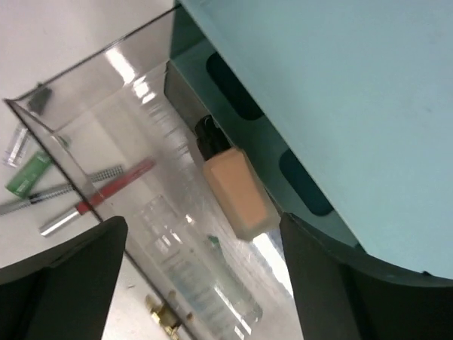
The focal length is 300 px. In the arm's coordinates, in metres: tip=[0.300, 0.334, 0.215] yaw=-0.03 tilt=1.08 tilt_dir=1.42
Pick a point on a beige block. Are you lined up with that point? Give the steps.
Beige block: pixel (234, 192)
Where the gripper would land, going straight down: (173, 232)
Error right in the picture ~ 0.035 m
Error up in the picture ~ 0.025 m
Picture right, in the arm's axes = (cos(yaw), sin(yaw)) = (cos(-0.03), sin(-0.03)) = (1.000, -0.030)
Picture up, in the arm's axes = (-sin(yaw), cos(yaw)) = (0.030, 1.000)
Move = error right * picture right + error up * picture up = 0.035 * (1.000, -0.030) + 0.025 * (0.030, 1.000) = (0.036, 0.024) m
New position = tip + move = (0.300, 0.334) + (0.036, 0.024) = (0.336, 0.358) m
Distance to move = sqrt(0.036**2 + 0.024**2) = 0.043 m
Lined up (within 0.02 m)? 0.043 >= 0.02, so no
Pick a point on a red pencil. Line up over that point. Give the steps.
Red pencil: pixel (113, 189)
Where the gripper would land, going straight down: (173, 232)
Error right in the picture ~ -0.064 m
Error up in the picture ~ 0.044 m
Picture right, in the arm's axes = (cos(yaw), sin(yaw)) = (cos(-0.03), sin(-0.03)) = (1.000, -0.030)
Picture up, in the arm's axes = (-sin(yaw), cos(yaw)) = (0.030, 1.000)
Move = error right * picture right + error up * picture up = -0.064 * (1.000, -0.030) + 0.044 * (0.030, 1.000) = (-0.063, 0.046) m
New position = tip + move = (0.300, 0.334) + (-0.063, 0.046) = (0.237, 0.380) m
Distance to move = sqrt((-0.063)**2 + 0.046**2) = 0.078 m
Lined up already (within 0.02 m)? 0.078 >= 0.02, so no
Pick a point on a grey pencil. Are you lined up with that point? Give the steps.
Grey pencil: pixel (46, 194)
Where the gripper would land, going straight down: (173, 232)
Error right in the picture ~ -0.130 m
Error up in the picture ~ 0.038 m
Picture right, in the arm's axes = (cos(yaw), sin(yaw)) = (cos(-0.03), sin(-0.03)) = (1.000, -0.030)
Picture up, in the arm's axes = (-sin(yaw), cos(yaw)) = (0.030, 1.000)
Move = error right * picture right + error up * picture up = -0.130 * (1.000, -0.030) + 0.038 * (0.030, 1.000) = (-0.129, 0.042) m
New position = tip + move = (0.300, 0.334) + (-0.129, 0.042) = (0.171, 0.376) m
Distance to move = sqrt((-0.129)**2 + 0.042**2) = 0.136 m
Lined up (within 0.02 m)? 0.136 >= 0.02, so no
